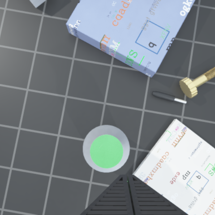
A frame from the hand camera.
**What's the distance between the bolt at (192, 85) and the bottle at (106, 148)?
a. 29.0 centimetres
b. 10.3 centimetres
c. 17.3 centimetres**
c

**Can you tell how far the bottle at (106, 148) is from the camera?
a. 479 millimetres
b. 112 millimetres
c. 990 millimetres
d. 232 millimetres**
d

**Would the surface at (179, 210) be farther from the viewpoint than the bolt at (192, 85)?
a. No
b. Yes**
a

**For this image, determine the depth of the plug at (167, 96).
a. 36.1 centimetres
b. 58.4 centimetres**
a

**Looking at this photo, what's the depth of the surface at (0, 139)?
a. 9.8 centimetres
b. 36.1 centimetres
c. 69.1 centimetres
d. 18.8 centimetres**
b

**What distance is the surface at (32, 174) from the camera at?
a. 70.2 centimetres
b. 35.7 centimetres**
b

